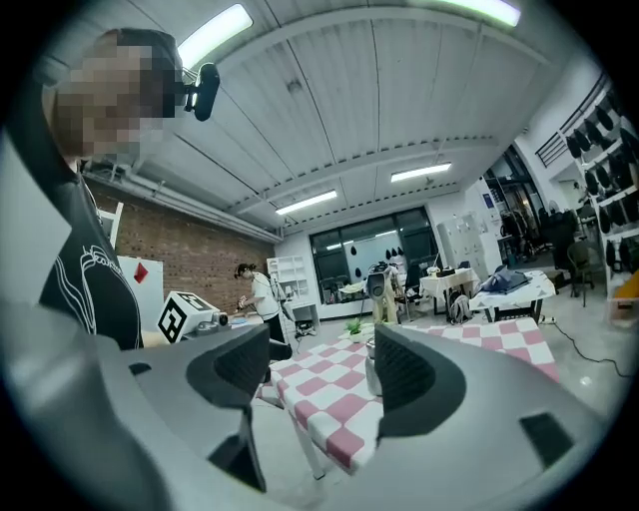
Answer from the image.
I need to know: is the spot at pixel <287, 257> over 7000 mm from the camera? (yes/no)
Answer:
No
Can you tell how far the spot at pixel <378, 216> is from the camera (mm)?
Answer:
About 4070 mm
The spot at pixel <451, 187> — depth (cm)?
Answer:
About 323.2 cm
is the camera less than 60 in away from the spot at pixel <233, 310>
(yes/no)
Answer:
No
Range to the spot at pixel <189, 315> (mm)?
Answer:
About 150 mm
